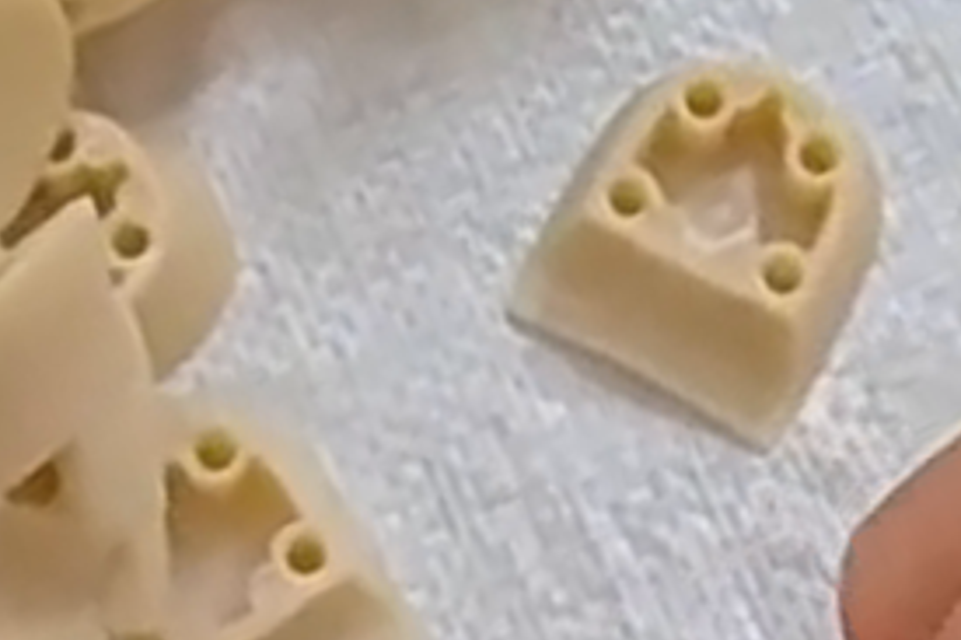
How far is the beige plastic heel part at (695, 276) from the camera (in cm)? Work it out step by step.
Opposite edges: (797, 82), (635, 386)
Actual size ≈ 4.4 cm
Size in pixels = sqrt((797 - 635)^2 + (386 - 82)^2) = 344 px
Focal length ≈ 2540 px
Depth = focal length * actual size / size in pixels = 2540 * 4.4 / 344 = 32.5 cm
